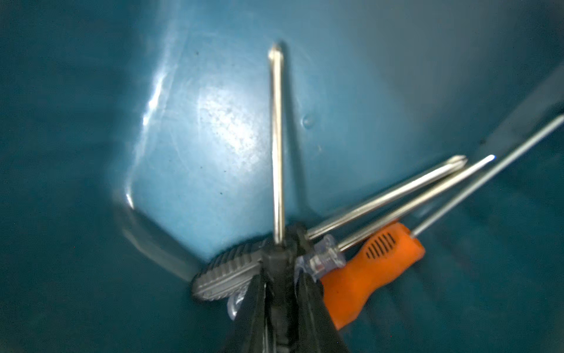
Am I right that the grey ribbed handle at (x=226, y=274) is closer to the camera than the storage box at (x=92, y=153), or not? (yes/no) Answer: no
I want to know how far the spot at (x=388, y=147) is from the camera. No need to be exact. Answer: The depth is 9 centimeters.
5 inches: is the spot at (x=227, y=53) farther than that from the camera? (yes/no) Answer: no
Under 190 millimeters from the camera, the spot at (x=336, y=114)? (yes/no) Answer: yes
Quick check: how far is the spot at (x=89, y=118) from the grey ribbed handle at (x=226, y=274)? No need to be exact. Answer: Around 8 centimeters, point to point.
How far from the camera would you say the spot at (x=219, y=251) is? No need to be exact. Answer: 11 centimeters or so.
